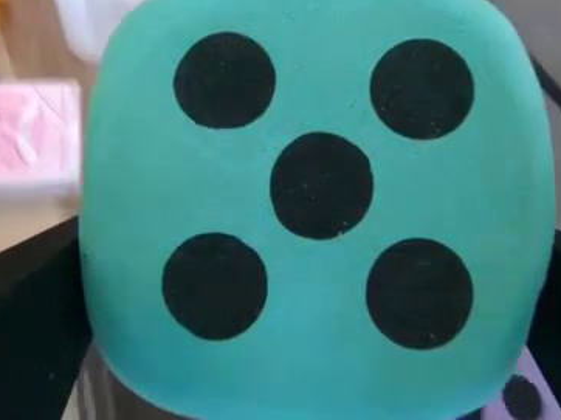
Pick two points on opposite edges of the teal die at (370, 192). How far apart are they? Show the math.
Physical span ≈ 7.3 cm
Edges: (86, 192), (552, 192)
Span in the image = 552 - 86 = 466 px
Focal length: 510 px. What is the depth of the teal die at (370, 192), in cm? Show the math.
Depth = focal length × physical span / span in the image = 510 × 7.3 / 466 = 8.0 cm
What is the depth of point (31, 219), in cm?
26.5
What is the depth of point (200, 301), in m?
0.08
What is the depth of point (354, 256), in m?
0.08
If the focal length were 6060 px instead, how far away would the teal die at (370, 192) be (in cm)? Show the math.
Depth = focal length × physical span / span in the image = 6060 × 7.3 / 466 = 94.9 cm
